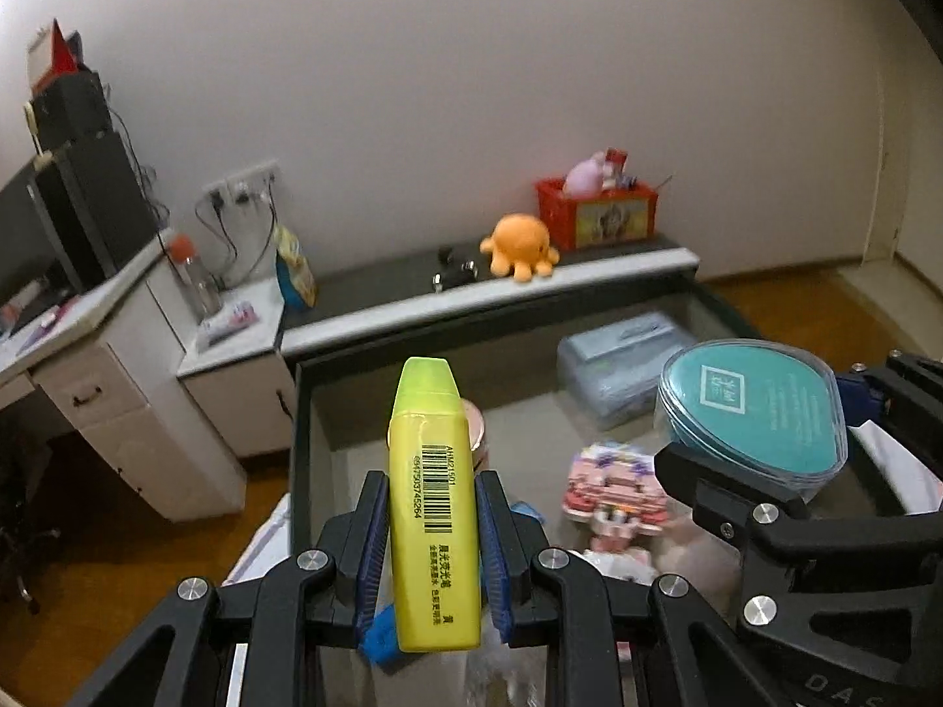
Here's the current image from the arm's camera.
> Where along the depth axis is the yellow highlighter at [431, 472], counting from the camera in millimeters?
about 108mm
> What gripper opening do I need for the yellow highlighter at [431, 472] in millimeters?
about 23mm
